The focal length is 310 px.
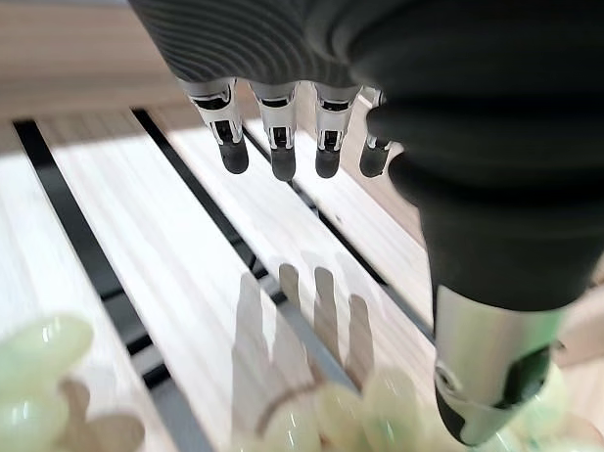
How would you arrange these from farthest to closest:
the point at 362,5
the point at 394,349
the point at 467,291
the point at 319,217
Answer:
the point at 319,217, the point at 394,349, the point at 467,291, the point at 362,5

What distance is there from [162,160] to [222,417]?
0.671 feet

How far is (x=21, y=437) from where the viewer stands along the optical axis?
0.12 m

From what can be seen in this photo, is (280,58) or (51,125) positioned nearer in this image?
(280,58)

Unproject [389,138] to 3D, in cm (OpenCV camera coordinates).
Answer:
(1.8, -1.8, 6.6)

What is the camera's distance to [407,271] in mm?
282

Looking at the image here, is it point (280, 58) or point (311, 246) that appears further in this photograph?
point (311, 246)

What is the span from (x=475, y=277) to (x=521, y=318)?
13 millimetres

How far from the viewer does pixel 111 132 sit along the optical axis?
0.26 m

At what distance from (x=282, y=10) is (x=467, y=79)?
1.51 inches

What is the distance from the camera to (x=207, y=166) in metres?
0.28

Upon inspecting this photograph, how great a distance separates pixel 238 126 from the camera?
14.4 centimetres

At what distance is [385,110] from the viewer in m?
0.06

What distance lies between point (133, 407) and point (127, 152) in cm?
19.5

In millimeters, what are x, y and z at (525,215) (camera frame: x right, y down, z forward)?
(44, -2, 60)

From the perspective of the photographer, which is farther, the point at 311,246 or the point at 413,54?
the point at 311,246

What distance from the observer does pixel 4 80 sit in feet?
0.75

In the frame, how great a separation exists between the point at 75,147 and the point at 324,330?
0.23 metres

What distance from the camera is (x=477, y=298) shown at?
0.07 m

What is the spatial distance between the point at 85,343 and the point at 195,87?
13.6 centimetres

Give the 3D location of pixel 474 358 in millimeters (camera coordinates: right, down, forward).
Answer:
(44, 34, 77)

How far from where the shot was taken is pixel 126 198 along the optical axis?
229 millimetres

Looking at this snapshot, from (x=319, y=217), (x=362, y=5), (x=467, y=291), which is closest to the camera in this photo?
(x=362, y=5)
